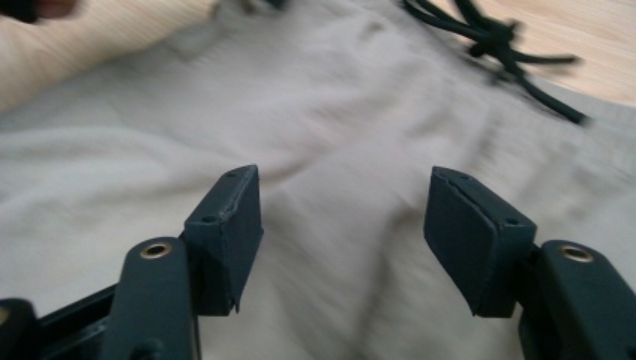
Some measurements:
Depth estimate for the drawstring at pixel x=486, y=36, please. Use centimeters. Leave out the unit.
19.7
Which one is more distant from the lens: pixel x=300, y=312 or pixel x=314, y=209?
pixel x=314, y=209
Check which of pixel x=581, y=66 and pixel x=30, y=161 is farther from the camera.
pixel x=581, y=66
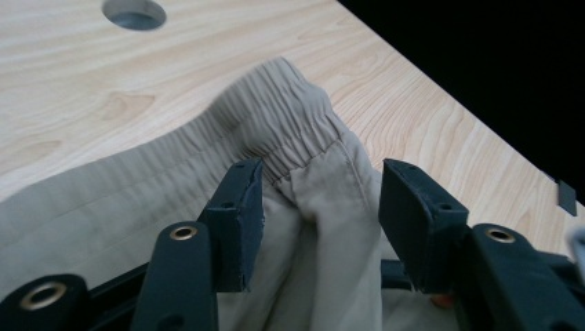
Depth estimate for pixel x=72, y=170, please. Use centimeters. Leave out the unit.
17.2
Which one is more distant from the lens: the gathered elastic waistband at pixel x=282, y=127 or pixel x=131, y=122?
pixel x=131, y=122
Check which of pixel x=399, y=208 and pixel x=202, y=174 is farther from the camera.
pixel x=202, y=174
